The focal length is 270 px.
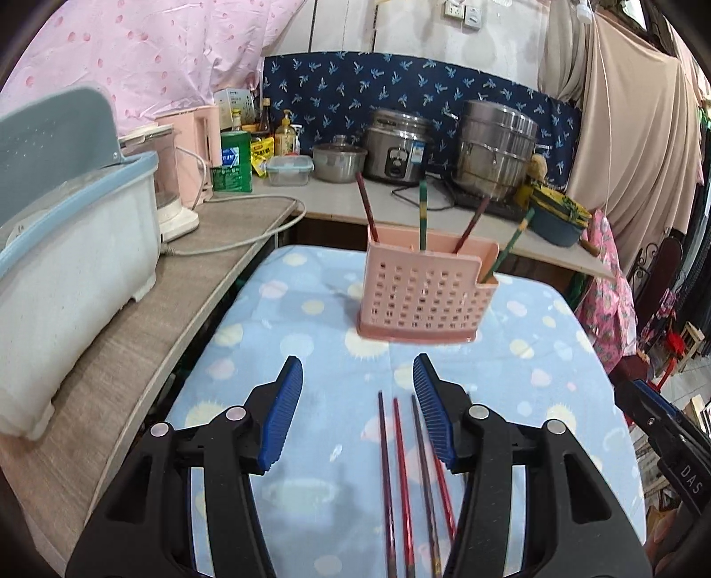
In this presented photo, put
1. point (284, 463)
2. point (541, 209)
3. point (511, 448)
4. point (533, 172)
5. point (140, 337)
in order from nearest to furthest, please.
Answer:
point (511, 448), point (284, 463), point (140, 337), point (541, 209), point (533, 172)

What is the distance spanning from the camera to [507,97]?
0.816 metres

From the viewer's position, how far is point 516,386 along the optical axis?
1.059 ft

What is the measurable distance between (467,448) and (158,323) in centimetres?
34.9

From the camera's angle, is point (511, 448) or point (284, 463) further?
point (284, 463)

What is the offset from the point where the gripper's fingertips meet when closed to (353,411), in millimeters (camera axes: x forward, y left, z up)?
(158, 3, -105)

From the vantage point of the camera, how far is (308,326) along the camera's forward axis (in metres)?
0.389

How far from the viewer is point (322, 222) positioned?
664 millimetres

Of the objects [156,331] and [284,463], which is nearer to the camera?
[284,463]

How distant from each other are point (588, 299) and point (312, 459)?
1066mm

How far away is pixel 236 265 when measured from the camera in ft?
1.279

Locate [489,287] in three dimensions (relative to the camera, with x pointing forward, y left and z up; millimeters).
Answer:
(331, -176, 0)

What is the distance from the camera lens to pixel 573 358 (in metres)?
0.364

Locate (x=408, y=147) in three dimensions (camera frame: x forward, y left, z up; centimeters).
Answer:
(79.8, -17.0, 45.9)

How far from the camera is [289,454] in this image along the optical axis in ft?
0.782

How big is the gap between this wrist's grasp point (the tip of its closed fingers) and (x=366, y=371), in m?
0.218

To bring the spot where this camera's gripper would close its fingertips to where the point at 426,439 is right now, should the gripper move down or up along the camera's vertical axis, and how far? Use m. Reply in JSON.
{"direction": "down", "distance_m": 0.134}

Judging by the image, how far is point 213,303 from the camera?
0.331 m

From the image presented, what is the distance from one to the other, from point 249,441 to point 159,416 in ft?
0.981

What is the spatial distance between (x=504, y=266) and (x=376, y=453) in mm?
741

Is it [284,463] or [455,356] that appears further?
[455,356]

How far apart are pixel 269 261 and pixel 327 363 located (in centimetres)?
26.8

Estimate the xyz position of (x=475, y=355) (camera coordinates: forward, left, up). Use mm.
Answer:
(368, -175, -99)

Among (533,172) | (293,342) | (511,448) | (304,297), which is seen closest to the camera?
(511,448)

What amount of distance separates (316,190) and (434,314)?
570mm

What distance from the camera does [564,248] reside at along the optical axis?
71.7 cm

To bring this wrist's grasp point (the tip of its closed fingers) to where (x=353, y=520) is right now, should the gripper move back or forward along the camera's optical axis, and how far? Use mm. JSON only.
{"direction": "forward", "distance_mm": 57}
